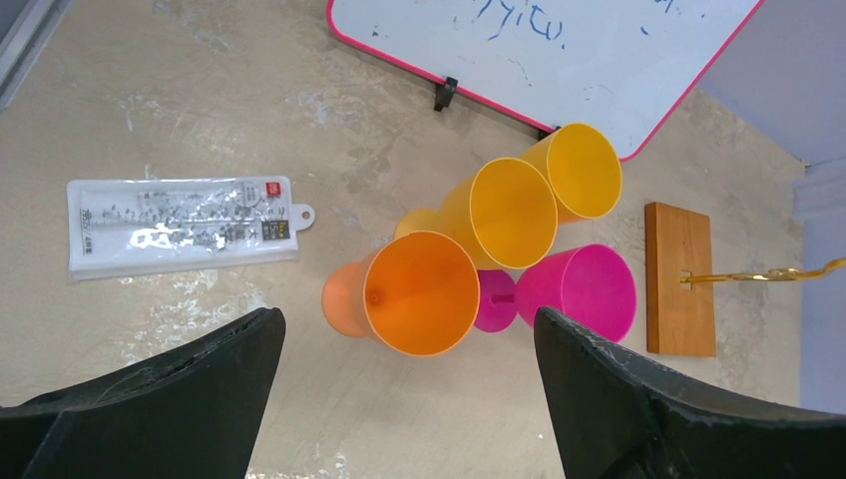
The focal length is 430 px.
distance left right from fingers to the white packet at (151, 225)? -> 229 mm to the left
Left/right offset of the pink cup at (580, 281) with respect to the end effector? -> 151 mm to the right
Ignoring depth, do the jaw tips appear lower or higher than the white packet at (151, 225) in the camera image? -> lower
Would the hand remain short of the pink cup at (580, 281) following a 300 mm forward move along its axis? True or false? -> false
